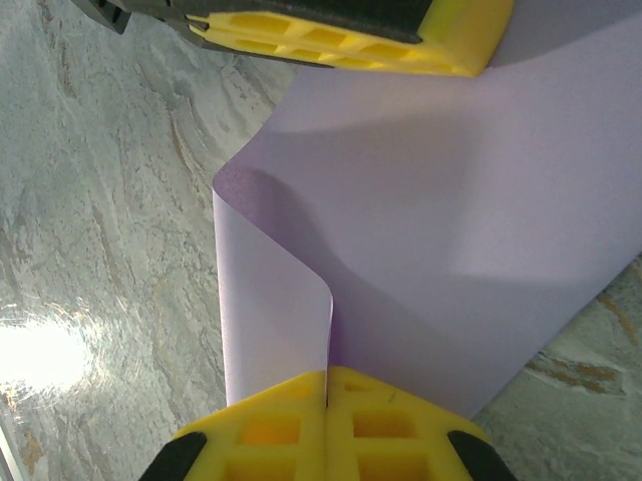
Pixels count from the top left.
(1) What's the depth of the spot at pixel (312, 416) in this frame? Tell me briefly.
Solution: The estimated depth of the spot at pixel (312, 416) from the camera is 6.9 cm.
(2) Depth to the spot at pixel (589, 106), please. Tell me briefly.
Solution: The spot at pixel (589, 106) appears at a camera distance of 8.1 cm.
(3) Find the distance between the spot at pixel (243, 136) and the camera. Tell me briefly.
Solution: The distance between the lens and the spot at pixel (243, 136) is 13.1 cm.
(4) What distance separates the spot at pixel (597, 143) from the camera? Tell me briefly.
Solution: Measured from the camera, the spot at pixel (597, 143) is 7.9 cm away.
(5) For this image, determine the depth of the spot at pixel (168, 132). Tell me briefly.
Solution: The spot at pixel (168, 132) is at a depth of 15.1 cm.
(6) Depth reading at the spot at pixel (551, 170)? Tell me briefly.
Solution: Along the camera's viewing axis, the spot at pixel (551, 170) is 8.3 cm out.
